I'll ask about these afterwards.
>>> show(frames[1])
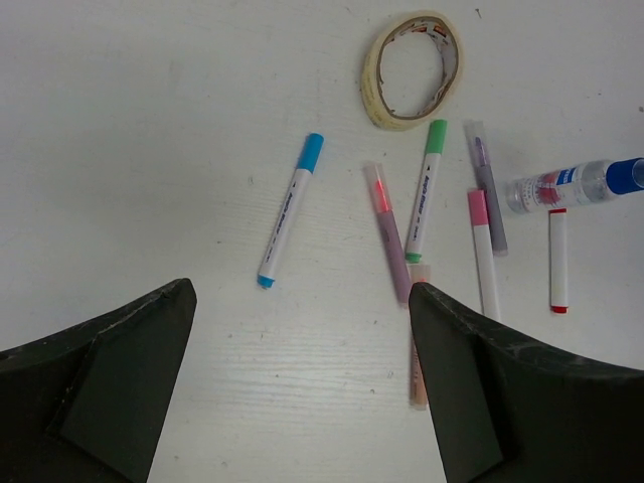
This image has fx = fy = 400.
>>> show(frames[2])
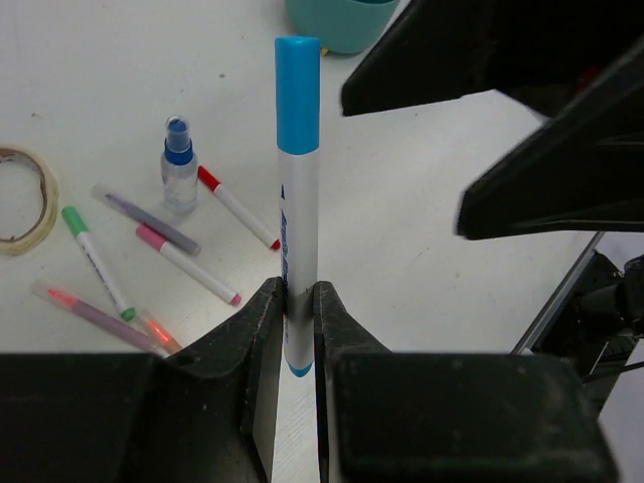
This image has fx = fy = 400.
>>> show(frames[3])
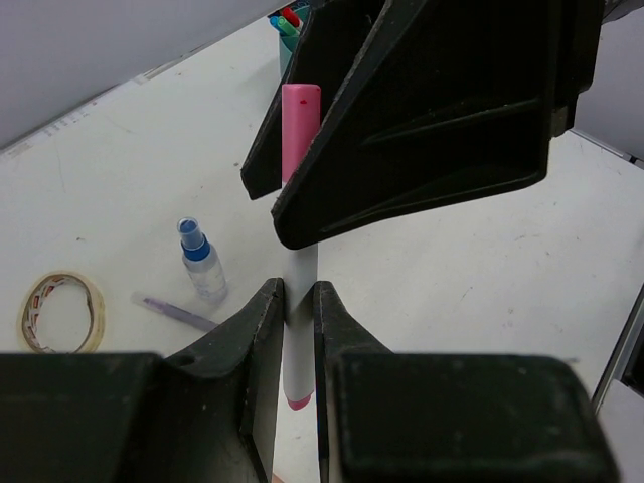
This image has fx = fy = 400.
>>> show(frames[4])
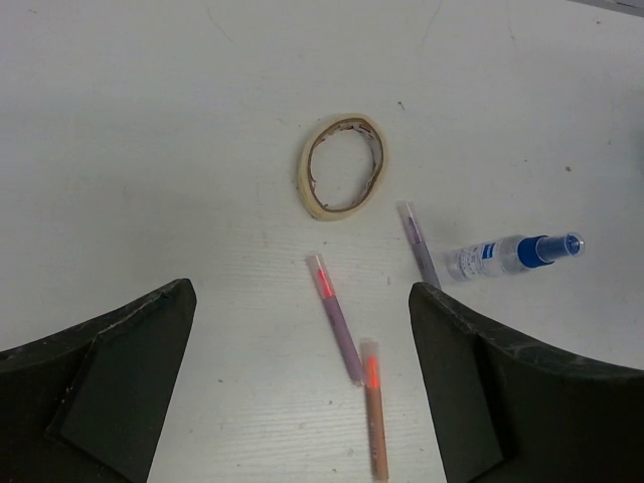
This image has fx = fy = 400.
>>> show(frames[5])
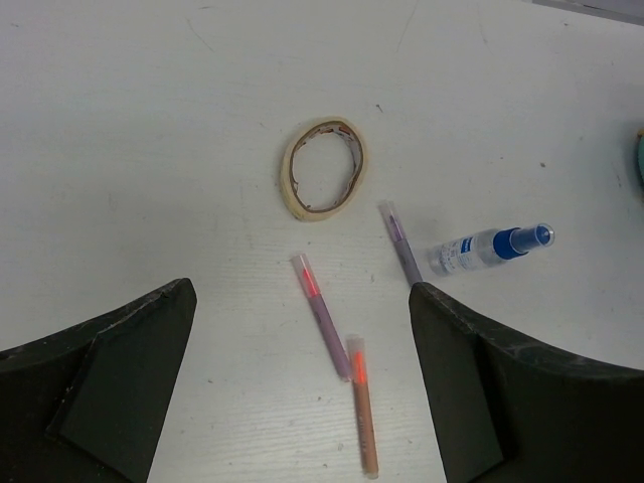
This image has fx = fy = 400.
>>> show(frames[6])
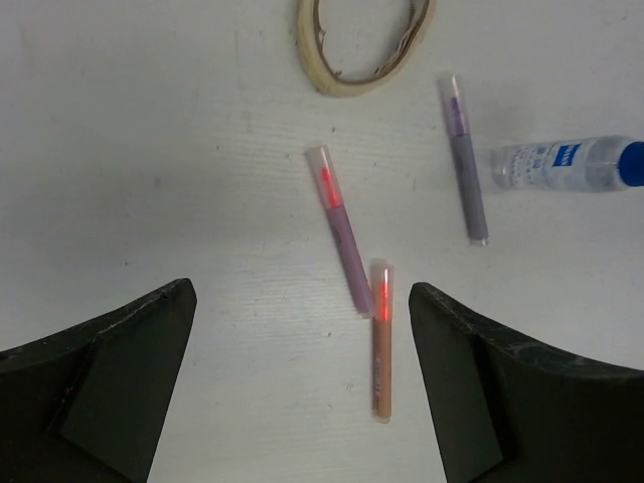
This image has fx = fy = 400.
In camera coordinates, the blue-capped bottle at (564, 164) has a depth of twenty-three centimetres.
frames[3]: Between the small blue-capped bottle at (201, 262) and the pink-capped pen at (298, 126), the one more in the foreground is the pink-capped pen.
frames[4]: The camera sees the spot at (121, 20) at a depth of thirty-five centimetres.
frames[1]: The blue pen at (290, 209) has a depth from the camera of thirty centimetres.
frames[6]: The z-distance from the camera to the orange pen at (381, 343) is twenty-eight centimetres.
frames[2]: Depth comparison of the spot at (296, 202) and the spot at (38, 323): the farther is the spot at (38, 323).
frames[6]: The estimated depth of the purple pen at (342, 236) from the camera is twenty-six centimetres.
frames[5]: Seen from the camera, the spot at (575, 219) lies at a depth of forty-five centimetres.
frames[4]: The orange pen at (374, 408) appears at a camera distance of thirty-four centimetres.
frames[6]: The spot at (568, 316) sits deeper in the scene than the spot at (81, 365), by twenty-five centimetres.
